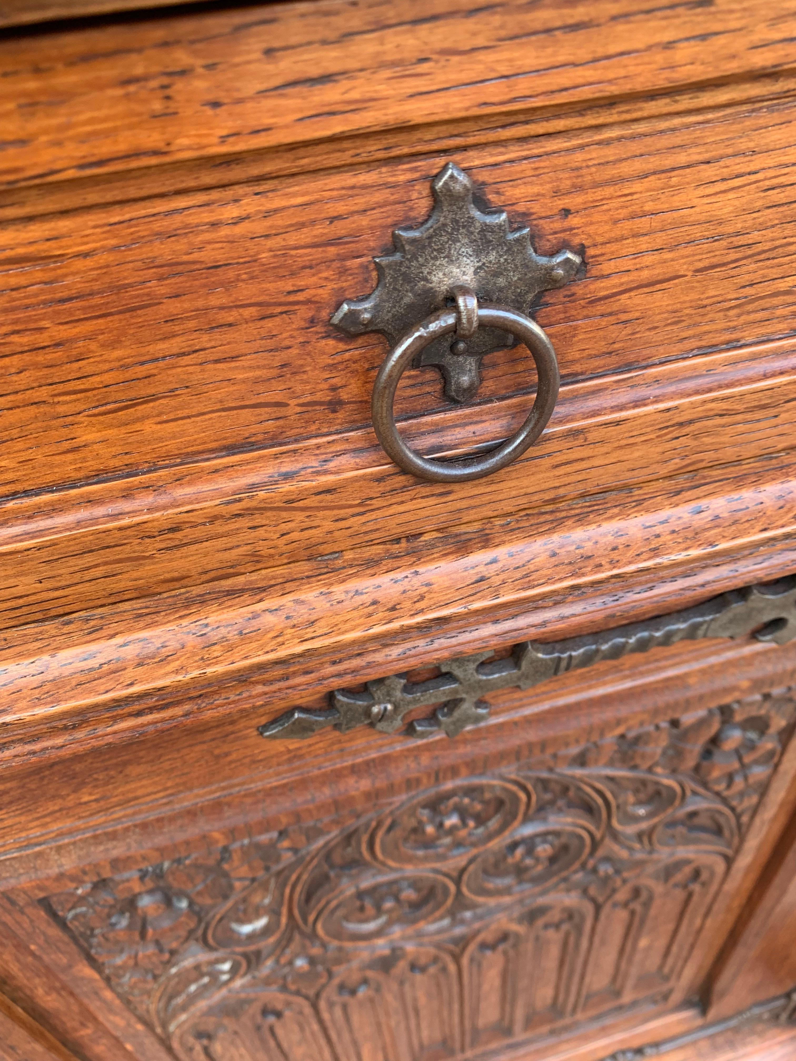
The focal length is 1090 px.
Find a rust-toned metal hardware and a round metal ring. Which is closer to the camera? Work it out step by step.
Rust-toned metal hardware: at (458, 315), depth: about 30.9 cm
Round metal ring: at (505, 448), depth: about 35.5 cm
Comparison: 30.9 < 35.5
Closer: rust-toned metal hardware
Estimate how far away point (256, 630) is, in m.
0.380
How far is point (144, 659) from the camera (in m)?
0.372
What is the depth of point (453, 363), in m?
0.345
